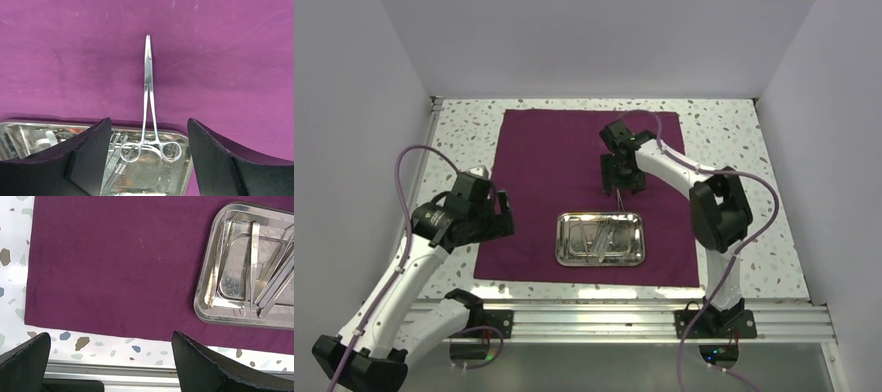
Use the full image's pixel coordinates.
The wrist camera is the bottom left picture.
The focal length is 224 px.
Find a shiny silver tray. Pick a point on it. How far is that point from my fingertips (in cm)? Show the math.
Where the fingertips would meet: at (111, 334), depth ~ 14.8 cm
Shiny silver tray: at (201, 301), depth ~ 31.3 cm
Forward = object depth - fingertip depth = 31.3 - 14.8 = 16.5 cm
Right of the fingertips ~ 11.8 cm
Down from the fingertips ~ -1.9 cm
Straight-line distance = sqrt(forward**2 + right**2 + down**2) = sqrt(16.5**2 + 11.8**2 + (-1.9)**2) = 20.4 cm
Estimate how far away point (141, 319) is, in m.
0.312
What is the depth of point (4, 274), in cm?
26.7
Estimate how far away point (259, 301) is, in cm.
33.1
